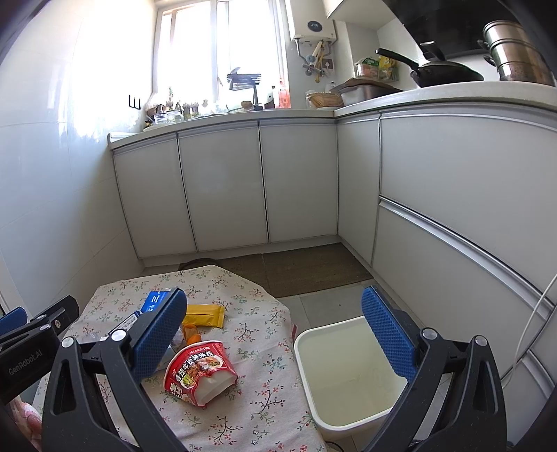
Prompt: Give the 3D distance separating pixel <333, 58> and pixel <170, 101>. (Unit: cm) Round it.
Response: 132

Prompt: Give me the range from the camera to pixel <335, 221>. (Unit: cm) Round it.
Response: 118

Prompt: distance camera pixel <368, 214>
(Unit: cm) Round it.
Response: 84

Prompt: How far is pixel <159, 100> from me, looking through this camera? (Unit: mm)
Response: 1276

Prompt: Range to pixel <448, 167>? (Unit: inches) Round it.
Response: 15

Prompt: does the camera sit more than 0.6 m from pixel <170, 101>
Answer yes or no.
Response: Yes.

